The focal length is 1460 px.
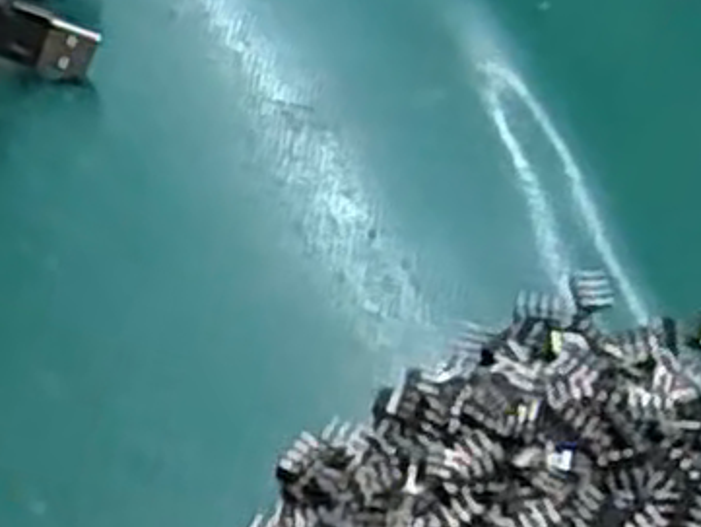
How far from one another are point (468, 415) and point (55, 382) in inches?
3.40

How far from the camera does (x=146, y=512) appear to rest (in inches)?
11.23

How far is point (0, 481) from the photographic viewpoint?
0.287 metres

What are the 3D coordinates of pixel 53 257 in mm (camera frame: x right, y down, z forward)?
(-66, -1, 323)

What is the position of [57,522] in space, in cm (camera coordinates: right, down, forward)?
(-5.7, 5.0, 28.3)

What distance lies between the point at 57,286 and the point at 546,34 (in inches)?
5.76

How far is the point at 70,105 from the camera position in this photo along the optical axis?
35.6 centimetres

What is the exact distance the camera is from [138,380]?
30.6cm

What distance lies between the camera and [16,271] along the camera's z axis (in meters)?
0.320

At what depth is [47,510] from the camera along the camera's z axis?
0.931 ft

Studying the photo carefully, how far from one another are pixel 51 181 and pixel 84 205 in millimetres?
11

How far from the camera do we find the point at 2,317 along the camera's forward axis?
1.021 feet

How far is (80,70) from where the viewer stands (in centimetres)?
35.6

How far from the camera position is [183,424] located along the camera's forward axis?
11.79 inches

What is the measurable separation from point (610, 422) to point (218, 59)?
0.150 metres

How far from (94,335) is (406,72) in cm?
10.9

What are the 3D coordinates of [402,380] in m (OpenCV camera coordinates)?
(0.011, 0.024, 0.297)
